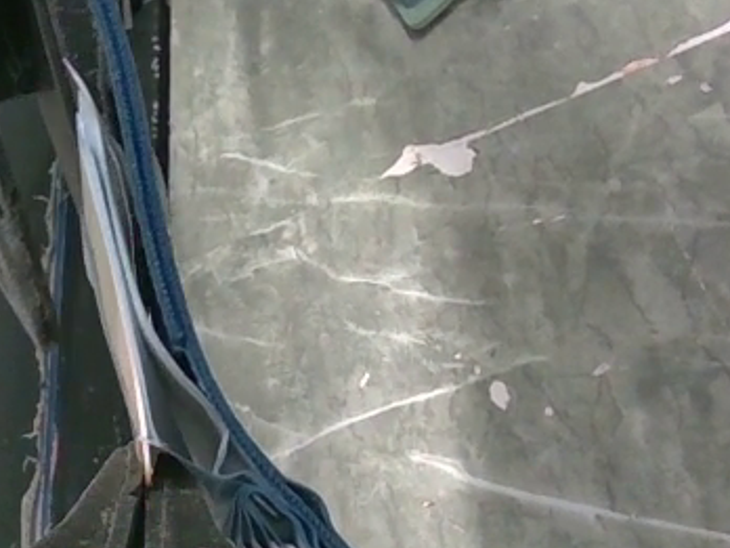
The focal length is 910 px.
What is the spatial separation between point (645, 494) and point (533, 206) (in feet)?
0.291

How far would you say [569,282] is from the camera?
0.882 ft

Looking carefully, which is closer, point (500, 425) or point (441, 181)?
point (500, 425)

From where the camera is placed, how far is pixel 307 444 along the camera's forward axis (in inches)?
11.82

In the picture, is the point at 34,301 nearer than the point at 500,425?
Yes

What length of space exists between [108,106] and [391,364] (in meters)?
0.151

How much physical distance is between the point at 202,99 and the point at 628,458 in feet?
0.760

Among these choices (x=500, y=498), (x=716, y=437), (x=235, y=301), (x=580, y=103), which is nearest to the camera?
(x=716, y=437)

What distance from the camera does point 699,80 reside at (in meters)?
0.268

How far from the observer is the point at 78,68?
0.162 metres

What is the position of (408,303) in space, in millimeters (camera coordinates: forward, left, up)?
(296, -12, -10)

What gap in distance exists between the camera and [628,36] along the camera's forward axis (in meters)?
0.285

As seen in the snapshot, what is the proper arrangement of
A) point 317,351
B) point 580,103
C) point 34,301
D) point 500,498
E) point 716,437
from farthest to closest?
point 317,351 → point 580,103 → point 500,498 → point 716,437 → point 34,301

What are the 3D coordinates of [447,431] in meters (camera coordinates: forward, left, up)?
(0.274, -0.023, -0.046)

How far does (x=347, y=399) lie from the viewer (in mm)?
297

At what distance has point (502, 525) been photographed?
0.255 m

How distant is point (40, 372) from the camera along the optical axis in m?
0.385

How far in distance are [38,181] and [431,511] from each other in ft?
0.871

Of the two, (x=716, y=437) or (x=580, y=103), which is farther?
(x=580, y=103)

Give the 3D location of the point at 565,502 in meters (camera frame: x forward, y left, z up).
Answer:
(0.248, -0.051, -0.060)

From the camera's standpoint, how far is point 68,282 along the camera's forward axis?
1.316ft

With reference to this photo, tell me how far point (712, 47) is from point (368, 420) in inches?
5.48

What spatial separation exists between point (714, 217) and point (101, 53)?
163mm
